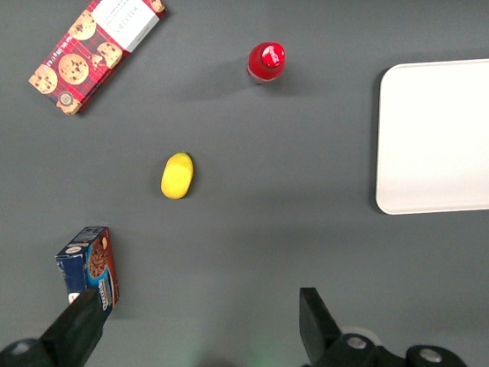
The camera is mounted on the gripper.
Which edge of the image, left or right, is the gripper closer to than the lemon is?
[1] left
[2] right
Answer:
2
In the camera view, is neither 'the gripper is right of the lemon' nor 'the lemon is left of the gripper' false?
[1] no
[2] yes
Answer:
2
